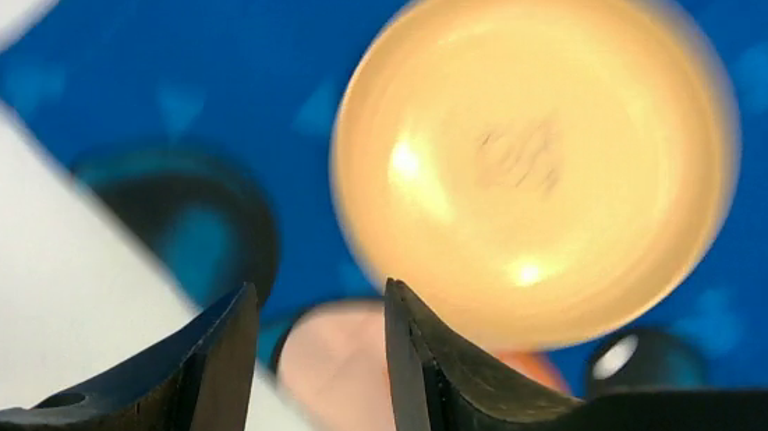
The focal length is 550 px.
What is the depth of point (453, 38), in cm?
30.1
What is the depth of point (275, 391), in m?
0.323
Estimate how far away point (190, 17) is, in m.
0.326
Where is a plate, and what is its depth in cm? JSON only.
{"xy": [537, 134], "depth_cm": 29.8}
